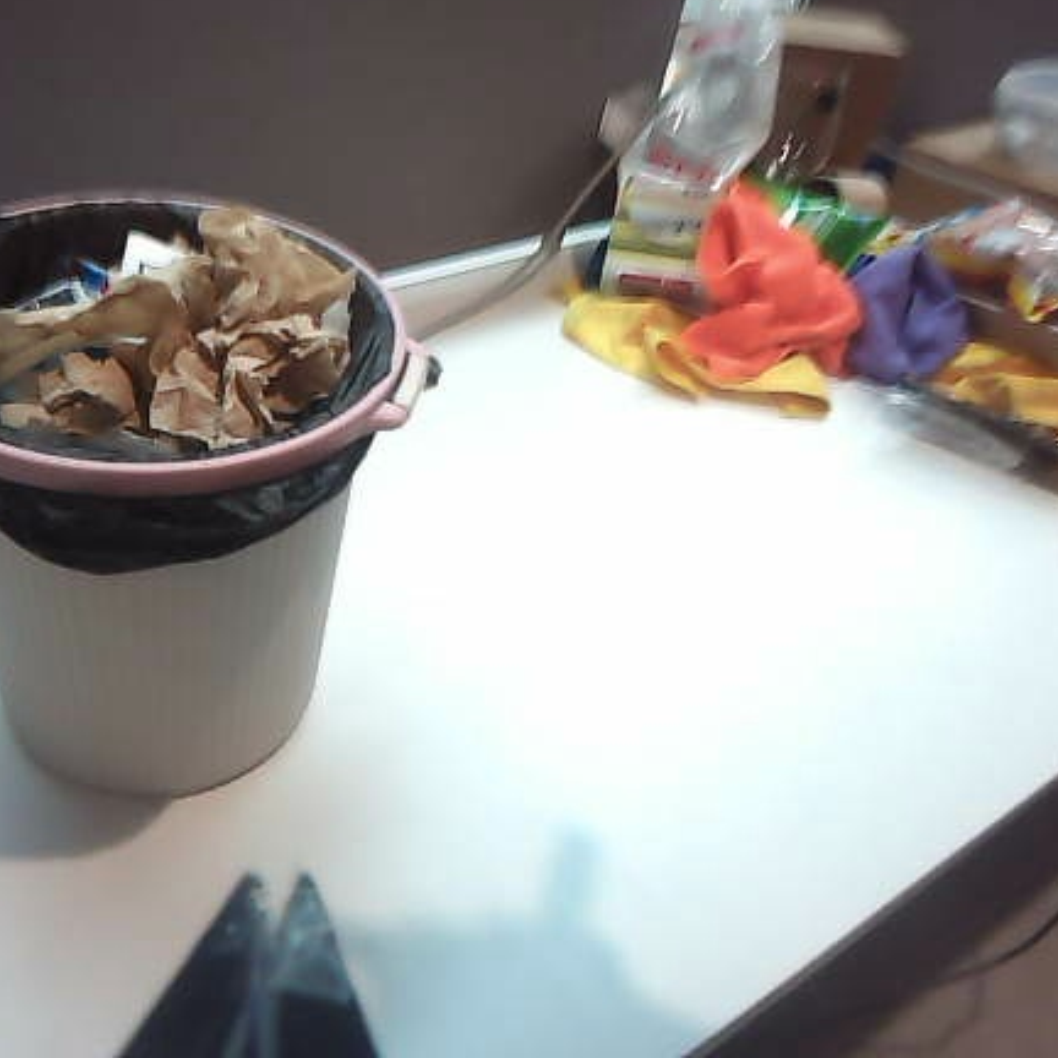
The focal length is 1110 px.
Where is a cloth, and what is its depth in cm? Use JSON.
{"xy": [914, 312], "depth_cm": 104.4}
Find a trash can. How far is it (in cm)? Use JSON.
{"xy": [153, 593], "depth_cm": 50.8}
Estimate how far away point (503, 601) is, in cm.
78.0
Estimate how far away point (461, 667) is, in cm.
72.5
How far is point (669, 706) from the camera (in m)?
0.717
